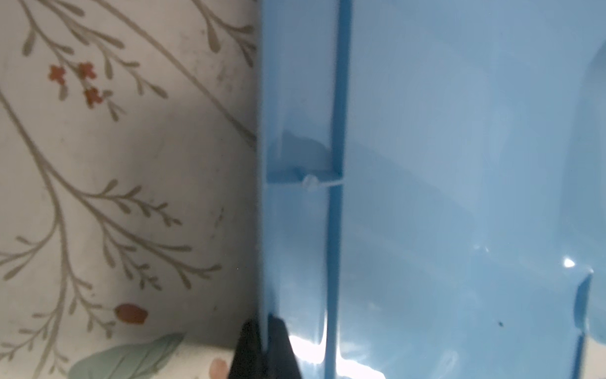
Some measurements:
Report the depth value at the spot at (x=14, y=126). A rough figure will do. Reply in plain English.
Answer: In this image, the depth of the spot at (x=14, y=126) is roughly 7 centimetres.
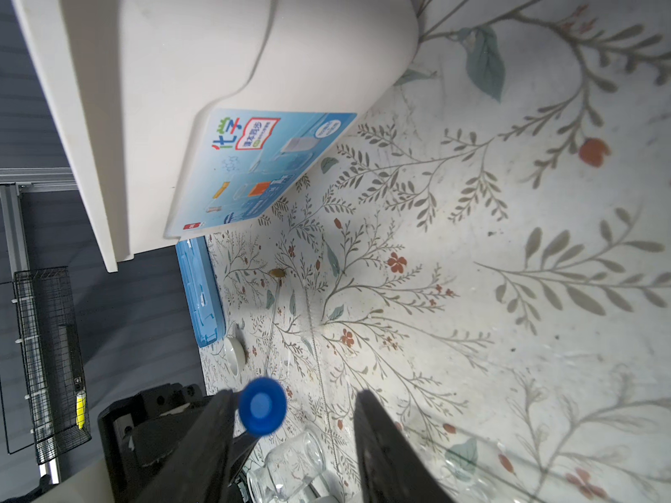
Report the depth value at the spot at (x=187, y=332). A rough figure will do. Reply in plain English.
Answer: In this image, the depth of the spot at (x=187, y=332) is roughly 82 centimetres.
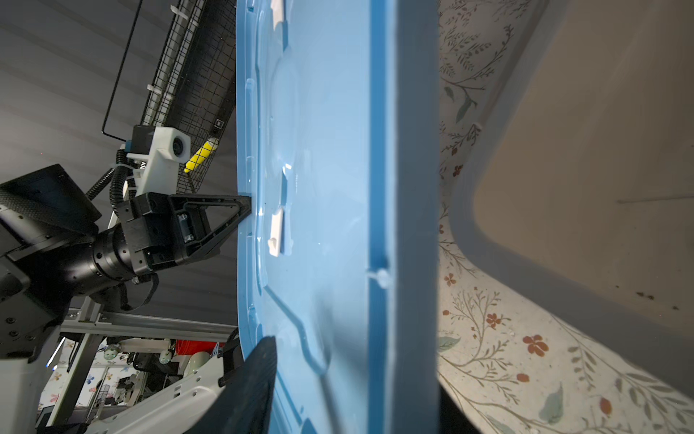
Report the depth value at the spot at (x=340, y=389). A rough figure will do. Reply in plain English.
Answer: In this image, the depth of the spot at (x=340, y=389) is roughly 9 centimetres.
